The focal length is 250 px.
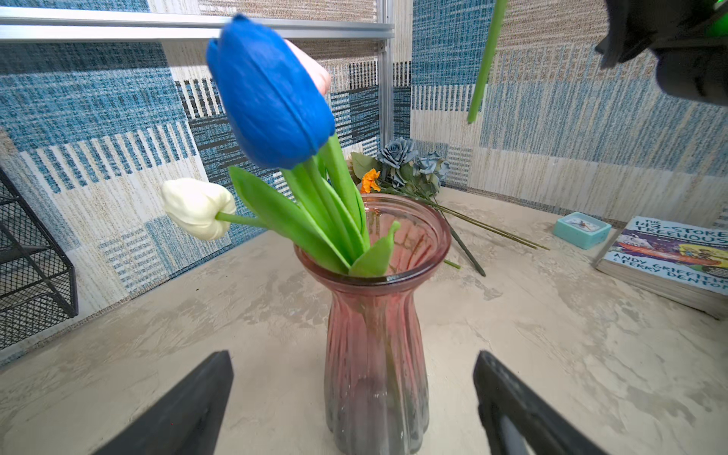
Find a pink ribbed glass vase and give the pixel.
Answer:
[374, 315]

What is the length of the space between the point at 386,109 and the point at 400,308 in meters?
0.771

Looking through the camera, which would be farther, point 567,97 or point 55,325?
point 567,97

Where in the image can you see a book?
(669, 256)

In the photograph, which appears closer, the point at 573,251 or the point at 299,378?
the point at 299,378

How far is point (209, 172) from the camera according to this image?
52.8 centimetres

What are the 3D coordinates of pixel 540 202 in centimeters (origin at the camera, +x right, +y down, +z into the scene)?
(47.6, -4.0, 63.3)

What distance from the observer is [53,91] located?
0.353 meters

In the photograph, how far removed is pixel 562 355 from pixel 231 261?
54.5cm

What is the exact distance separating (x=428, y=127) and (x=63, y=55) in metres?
0.760

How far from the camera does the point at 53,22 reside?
30.9cm

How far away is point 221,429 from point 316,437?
103 millimetres

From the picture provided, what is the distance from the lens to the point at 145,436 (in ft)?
0.188

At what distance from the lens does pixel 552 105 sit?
548mm

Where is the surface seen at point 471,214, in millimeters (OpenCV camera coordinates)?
(285, -11, 594)

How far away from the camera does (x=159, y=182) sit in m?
0.472

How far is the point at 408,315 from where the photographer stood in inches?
6.92

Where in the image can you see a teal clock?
(582, 229)

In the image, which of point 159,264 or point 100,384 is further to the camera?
point 159,264

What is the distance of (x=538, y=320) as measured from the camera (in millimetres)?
347
